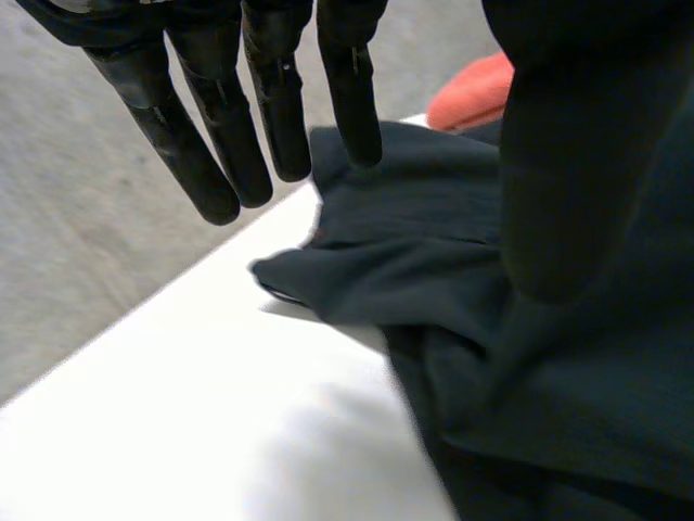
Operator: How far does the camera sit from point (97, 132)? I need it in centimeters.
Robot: 56.3 cm
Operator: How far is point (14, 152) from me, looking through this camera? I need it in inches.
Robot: 20.0 in
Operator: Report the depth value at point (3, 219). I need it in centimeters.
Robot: 50.3 cm
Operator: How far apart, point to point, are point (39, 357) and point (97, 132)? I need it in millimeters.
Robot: 299 mm
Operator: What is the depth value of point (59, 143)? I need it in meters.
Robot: 0.537 m
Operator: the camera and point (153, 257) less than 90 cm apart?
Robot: yes
